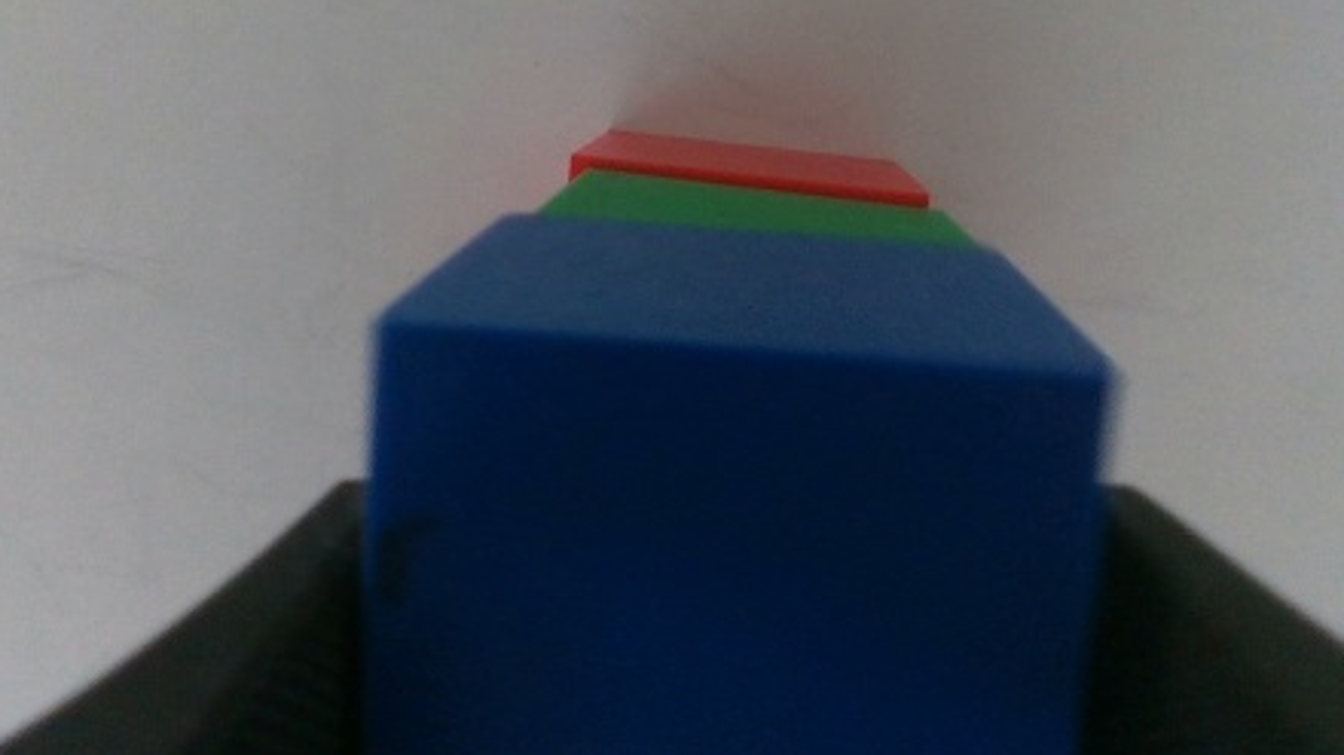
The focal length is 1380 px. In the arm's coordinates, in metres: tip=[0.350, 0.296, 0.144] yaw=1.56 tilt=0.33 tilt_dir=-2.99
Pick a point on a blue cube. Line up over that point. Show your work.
Blue cube: pixel (743, 493)
Spot straight below the gripper: (715, 596)
Offset right in the picture ≈ 0.002 m
Offset up in the picture ≈ 0.014 m
Picture right, in the arm's axes = (cos(yaw), sin(yaw)) = (cos(1.56), sin(1.56)) = (0.011, 1.000)
Picture up, in the arm's axes = (-sin(yaw), cos(yaw)) = (-1.000, 0.011)
Move = offset right × picture right + offset up × picture up = 0.002 × (0.011, 1.000) + 0.014 × (-1.000, 0.011) = (-0.014, 0.002) m
Goal = tip + move = (0.350, 0.296) + (-0.014, 0.002) = (0.336, 0.298) m
Distance to move = √((-0.014)² + 0.002²) = 0.014 m
Lined up to begin with (within 0.02 m)? 0.014 < 0.02, so yes
